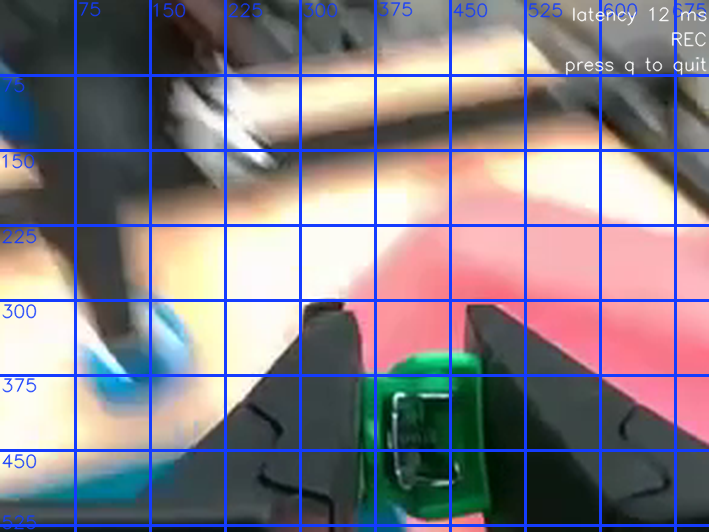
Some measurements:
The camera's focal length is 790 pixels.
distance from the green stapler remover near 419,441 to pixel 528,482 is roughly 1.5 centimetres
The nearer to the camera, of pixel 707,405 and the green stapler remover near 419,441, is the green stapler remover near 419,441.
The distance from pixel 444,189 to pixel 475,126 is 8.2 centimetres.
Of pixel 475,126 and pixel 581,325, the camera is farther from pixel 475,126.
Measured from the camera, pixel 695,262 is 43.3 centimetres away.
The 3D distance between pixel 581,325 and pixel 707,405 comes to 8.0 centimetres.
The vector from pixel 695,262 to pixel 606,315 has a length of 6.1 centimetres.
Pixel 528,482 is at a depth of 7.8 centimetres.
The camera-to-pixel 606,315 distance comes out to 46.9 centimetres.
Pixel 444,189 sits 58.7 centimetres from the camera.
